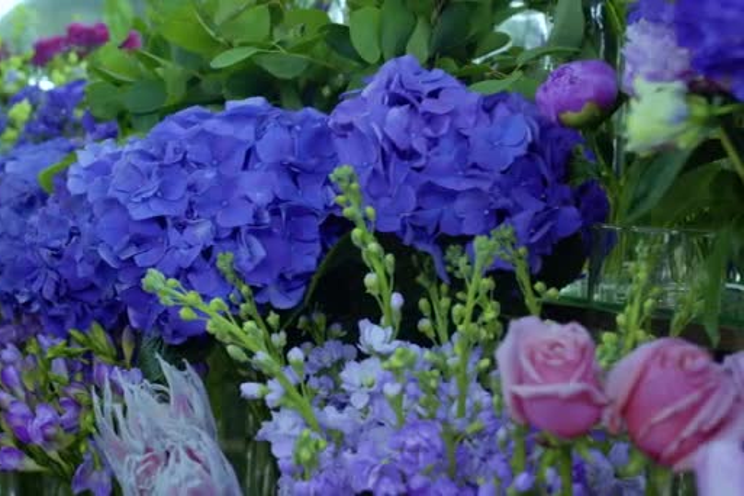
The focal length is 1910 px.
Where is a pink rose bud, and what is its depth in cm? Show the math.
Location: (672, 401)
Endpoints: (608, 379), (736, 422)
Apparent span = √((736 - 608)² + (422 - 379)²) = 135 px
True span ≈ 6.1 cm
Depth = focal length × true span / apparent span = 1910 × 6.1 / 135 = 86.3 cm
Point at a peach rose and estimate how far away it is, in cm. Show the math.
Location: (550, 377)
Endpoints: (518, 321), (582, 434)
Apparent span = √((582 - 518)² + (434 - 321)²) = 130 px
True span ≈ 5.9 cm
Depth = focal length × true span / apparent span = 1910 × 5.9 / 130 = 86.7 cm
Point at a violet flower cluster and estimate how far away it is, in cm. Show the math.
Location: (209, 206)
Endpoints: (81, 235), (334, 166)
Apparent span = √((334 - 81)² + (235 - 166)²) = 262 px
True span ≈ 16.9 cm
Depth = focal length × true span / apparent span = 1910 × 16.9 / 262 = 123.2 cm
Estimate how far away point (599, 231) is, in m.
1.263
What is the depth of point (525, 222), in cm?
120.2
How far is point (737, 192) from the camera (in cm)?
106.5
